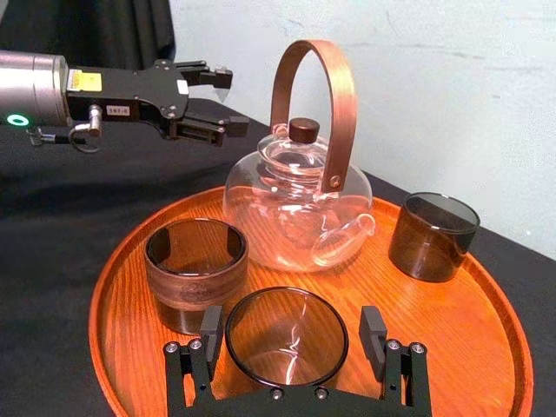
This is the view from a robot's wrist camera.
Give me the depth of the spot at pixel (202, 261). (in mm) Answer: 283 millimetres.
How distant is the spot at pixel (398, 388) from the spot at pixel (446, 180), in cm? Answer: 36.6 centimetres.
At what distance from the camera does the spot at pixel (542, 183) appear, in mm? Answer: 363 millimetres.
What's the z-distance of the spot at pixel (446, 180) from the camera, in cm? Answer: 44.2 centimetres.
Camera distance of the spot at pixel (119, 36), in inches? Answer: 33.1 inches.
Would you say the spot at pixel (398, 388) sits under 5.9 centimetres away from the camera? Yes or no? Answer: No.
